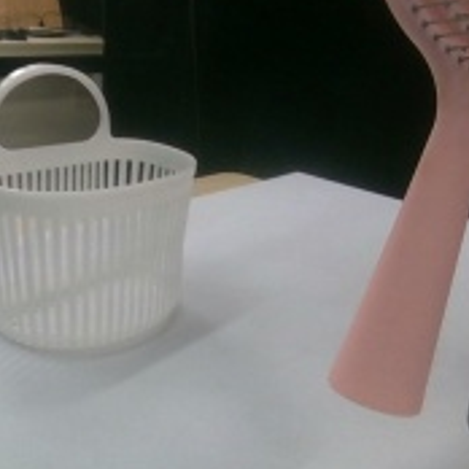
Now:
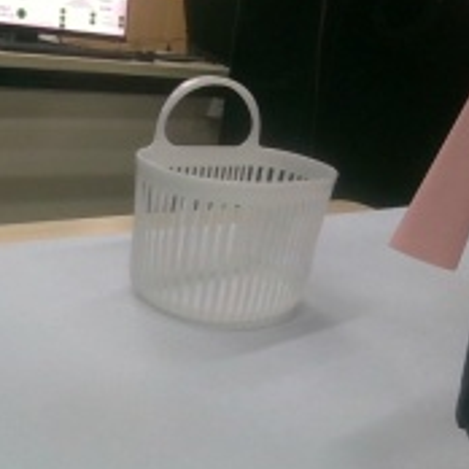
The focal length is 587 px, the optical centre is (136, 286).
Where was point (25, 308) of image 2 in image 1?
out of view
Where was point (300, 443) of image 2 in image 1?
out of view
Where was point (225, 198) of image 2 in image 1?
[66, 210]
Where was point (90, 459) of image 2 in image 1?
out of view
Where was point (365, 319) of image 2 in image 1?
[248, 315]
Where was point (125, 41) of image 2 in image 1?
out of view
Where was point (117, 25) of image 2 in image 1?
out of view
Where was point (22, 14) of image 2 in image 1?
out of view
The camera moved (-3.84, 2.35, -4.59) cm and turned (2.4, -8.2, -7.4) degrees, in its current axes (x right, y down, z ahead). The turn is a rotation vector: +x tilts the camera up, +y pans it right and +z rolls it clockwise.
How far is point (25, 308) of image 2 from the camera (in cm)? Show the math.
Same point in image 1: out of view, so can't triangulate
Depth ~ 36.2 cm
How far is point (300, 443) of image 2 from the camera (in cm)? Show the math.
Same point in image 1: out of view, so can't triangulate
Depth ~ 27.1 cm
